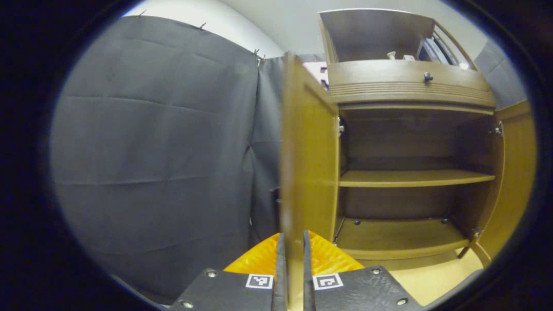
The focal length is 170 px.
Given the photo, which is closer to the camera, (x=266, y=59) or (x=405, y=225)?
(x=405, y=225)

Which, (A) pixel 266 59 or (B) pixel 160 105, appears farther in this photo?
(A) pixel 266 59

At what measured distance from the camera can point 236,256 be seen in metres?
0.84

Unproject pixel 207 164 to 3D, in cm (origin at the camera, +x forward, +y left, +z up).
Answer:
(83.2, 37.3, -5.3)

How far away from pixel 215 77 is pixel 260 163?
0.72 metres

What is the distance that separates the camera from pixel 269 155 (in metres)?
1.09

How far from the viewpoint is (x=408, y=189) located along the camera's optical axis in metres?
0.55

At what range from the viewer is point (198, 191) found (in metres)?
0.77

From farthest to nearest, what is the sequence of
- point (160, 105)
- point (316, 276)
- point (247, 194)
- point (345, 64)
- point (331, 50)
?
point (247, 194)
point (160, 105)
point (331, 50)
point (345, 64)
point (316, 276)

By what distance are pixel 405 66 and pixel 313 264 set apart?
21.61 inches

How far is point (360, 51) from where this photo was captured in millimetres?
675

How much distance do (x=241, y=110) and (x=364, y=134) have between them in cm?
78.6

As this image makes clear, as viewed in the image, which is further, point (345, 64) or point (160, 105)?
point (160, 105)

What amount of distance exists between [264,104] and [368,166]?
2.831 ft

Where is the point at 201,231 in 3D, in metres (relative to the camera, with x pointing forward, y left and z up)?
(0.722, 0.411, -0.458)

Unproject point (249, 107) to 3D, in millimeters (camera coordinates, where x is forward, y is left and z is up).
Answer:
(1118, 195, 390)

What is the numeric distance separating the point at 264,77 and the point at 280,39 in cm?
179.4

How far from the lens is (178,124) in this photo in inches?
28.42

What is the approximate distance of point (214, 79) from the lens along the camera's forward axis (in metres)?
0.90

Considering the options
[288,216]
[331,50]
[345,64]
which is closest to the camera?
[288,216]

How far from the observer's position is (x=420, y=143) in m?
0.53

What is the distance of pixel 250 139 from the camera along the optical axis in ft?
3.69

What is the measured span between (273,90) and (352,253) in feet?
4.04
